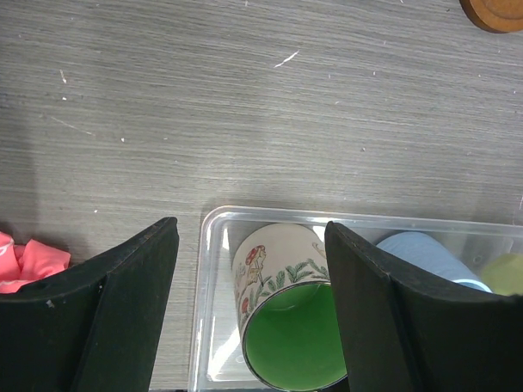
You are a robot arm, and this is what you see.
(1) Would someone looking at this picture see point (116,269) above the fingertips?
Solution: no
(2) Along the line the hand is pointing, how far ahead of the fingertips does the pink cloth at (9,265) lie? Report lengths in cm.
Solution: approximately 5 cm
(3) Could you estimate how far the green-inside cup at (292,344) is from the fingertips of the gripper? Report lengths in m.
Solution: approximately 0.20 m
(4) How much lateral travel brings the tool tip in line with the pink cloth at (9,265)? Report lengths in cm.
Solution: left: 21 cm
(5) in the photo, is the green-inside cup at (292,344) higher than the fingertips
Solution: no
